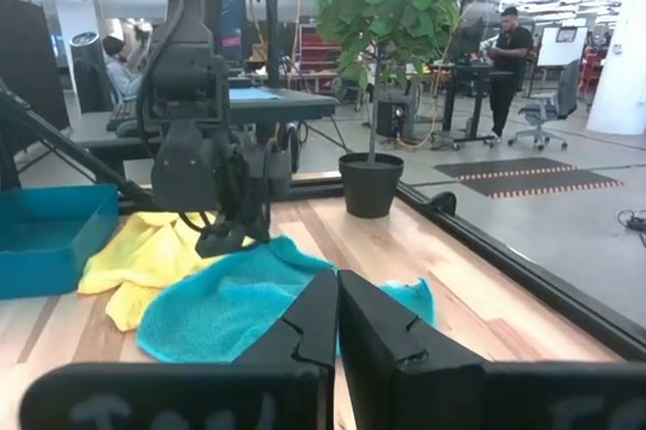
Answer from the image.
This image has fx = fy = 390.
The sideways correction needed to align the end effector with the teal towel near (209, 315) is 4.3 inches left.
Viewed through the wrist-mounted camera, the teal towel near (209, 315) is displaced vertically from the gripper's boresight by 7.8 inches down.
